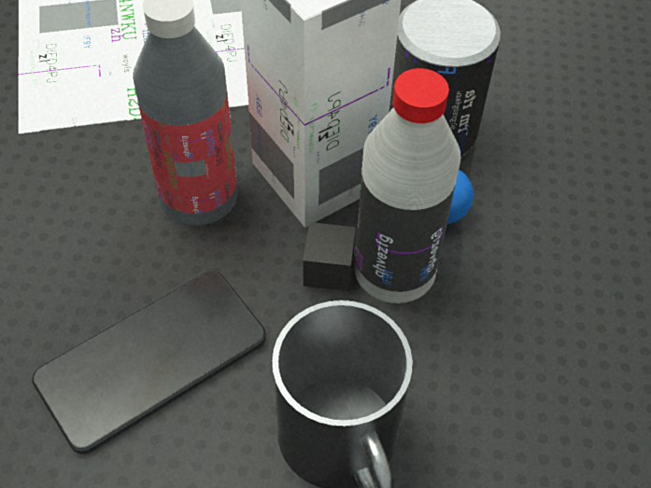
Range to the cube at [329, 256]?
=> 60.6cm
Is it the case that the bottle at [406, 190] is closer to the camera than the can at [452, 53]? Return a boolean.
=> true
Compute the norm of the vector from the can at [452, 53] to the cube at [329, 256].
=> 16.3cm
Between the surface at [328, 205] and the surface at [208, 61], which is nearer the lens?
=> the surface at [208, 61]
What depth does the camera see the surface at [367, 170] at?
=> 53.3cm
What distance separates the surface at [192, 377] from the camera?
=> 57.9cm
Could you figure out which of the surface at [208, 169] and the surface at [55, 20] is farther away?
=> the surface at [55, 20]
